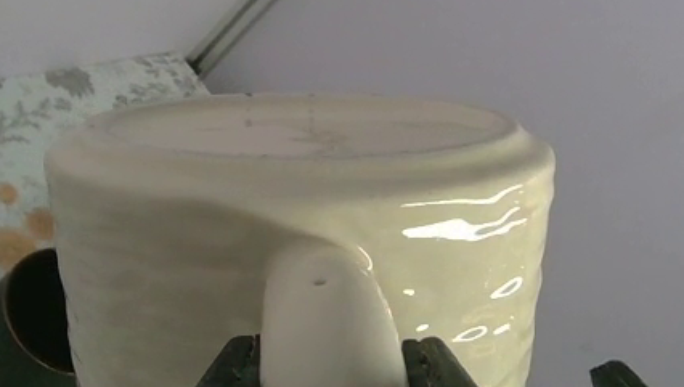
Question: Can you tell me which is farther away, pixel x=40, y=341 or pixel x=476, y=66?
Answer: Pixel x=476, y=66.

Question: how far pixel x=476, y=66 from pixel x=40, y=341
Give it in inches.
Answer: Approximately 21.2 inches.

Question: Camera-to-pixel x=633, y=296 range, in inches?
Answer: Approximately 31.5 inches.

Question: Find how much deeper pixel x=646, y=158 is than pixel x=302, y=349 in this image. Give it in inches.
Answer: Approximately 26.4 inches.

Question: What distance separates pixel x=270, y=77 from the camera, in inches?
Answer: Approximately 35.2 inches.

